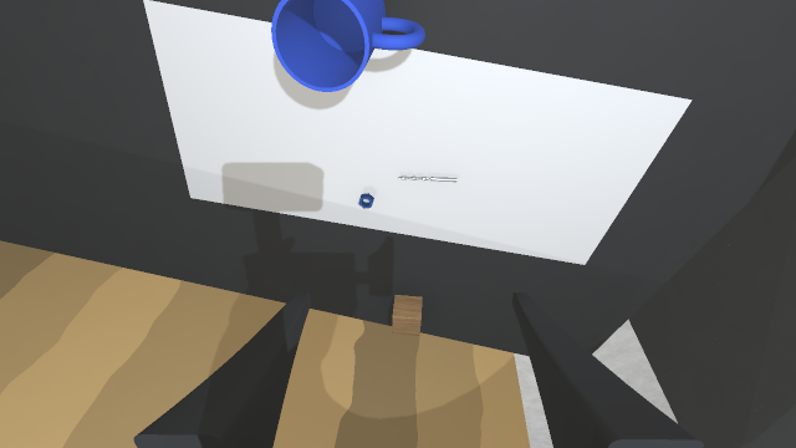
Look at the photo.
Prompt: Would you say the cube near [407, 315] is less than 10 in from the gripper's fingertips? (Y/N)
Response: N

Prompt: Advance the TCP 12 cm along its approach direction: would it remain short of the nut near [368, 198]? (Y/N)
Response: Y

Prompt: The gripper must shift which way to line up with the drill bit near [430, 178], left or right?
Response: right

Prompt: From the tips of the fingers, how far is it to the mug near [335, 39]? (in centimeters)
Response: 29.3

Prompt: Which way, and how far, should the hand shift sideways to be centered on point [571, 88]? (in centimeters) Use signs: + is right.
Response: 15.3

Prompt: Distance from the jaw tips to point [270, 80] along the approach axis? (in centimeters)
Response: 28.9

